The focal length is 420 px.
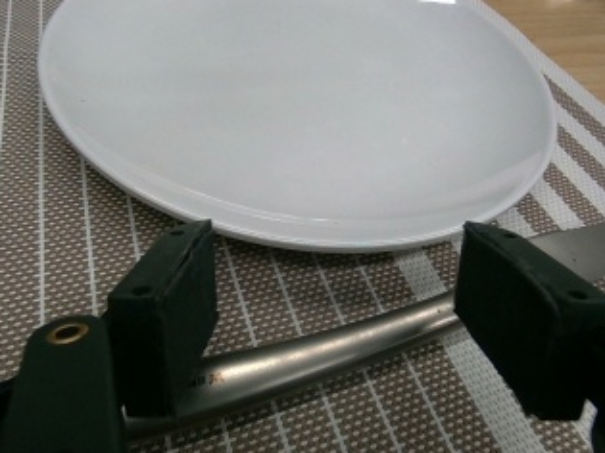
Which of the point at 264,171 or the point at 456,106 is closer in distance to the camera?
the point at 264,171

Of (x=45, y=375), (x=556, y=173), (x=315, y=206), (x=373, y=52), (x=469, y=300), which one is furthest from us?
(x=373, y=52)

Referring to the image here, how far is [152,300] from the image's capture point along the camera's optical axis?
0.064 m

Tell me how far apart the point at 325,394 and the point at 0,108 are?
0.499ft

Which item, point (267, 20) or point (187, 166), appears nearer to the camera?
point (187, 166)

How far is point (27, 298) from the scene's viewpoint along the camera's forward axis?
110 mm

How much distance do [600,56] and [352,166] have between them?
19.7 centimetres

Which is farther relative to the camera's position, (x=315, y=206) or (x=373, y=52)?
(x=373, y=52)

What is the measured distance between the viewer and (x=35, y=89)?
0.522 ft

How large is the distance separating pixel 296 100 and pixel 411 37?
84 millimetres

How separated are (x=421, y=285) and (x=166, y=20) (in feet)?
0.528

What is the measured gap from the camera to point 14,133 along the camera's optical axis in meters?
0.144

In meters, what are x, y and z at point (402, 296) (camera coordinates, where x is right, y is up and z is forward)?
(0.030, -0.021, 0.126)

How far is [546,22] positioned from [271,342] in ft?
0.896

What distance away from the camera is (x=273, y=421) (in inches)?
3.95

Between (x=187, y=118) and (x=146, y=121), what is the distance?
0.57 inches

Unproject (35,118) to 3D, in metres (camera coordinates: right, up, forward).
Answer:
(-0.098, 0.040, 0.150)

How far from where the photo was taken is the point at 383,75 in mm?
189

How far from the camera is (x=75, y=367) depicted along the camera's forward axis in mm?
56

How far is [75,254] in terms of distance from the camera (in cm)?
12.0

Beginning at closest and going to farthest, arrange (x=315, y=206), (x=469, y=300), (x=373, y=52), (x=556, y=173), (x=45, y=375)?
(x=45, y=375) → (x=469, y=300) → (x=315, y=206) → (x=556, y=173) → (x=373, y=52)

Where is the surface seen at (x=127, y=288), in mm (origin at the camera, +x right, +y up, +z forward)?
(-28, -10, 66)

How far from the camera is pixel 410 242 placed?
116mm
